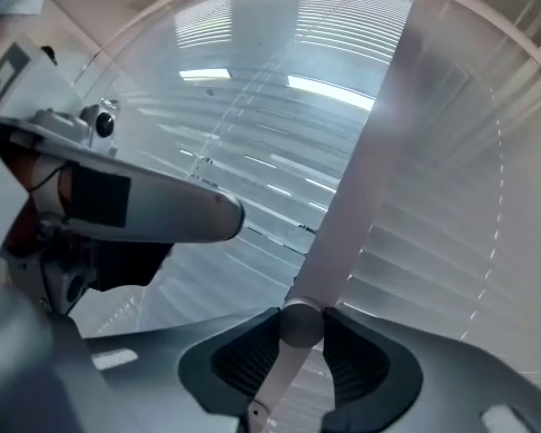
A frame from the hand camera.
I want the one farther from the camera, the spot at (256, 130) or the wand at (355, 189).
the spot at (256, 130)

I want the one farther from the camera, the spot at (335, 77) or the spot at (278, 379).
the spot at (335, 77)

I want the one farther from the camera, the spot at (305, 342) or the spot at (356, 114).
the spot at (356, 114)

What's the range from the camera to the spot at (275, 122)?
0.185 metres

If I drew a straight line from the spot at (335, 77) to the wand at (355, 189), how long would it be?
0.186 metres

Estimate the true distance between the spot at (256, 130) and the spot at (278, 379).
0.244 metres

